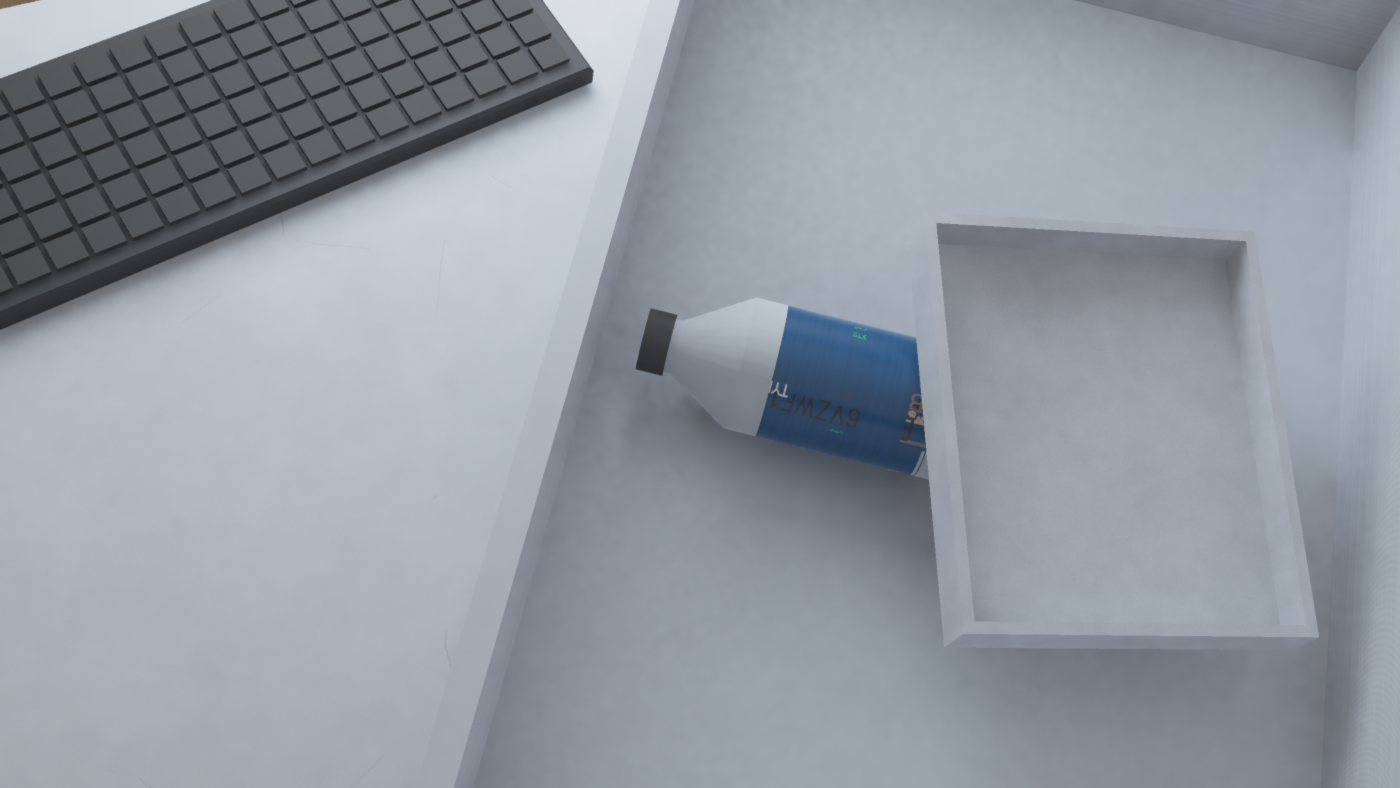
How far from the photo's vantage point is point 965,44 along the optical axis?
3.578 ft

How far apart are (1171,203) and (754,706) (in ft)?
1.227

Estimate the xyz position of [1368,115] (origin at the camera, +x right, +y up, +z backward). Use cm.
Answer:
(36.5, 15.2, -107.6)

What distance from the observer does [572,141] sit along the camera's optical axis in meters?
1.028

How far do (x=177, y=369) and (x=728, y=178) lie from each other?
29.6 centimetres

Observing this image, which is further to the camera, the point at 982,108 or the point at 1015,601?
the point at 982,108

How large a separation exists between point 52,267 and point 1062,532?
0.489m

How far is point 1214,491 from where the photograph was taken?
91.0 cm

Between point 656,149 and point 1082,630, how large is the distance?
0.347 meters

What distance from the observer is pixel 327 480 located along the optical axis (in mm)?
915

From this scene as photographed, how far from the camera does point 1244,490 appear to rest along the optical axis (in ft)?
2.999

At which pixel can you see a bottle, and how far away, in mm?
(798, 379), 902 mm

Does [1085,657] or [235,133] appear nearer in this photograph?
[1085,657]

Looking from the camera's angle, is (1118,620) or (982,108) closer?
(1118,620)

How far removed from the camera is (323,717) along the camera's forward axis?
0.859 metres

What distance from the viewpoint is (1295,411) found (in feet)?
3.277

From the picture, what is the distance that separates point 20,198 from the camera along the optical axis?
37.33 inches

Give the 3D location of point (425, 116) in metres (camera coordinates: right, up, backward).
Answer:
(-0.140, 0.141, -1.003)
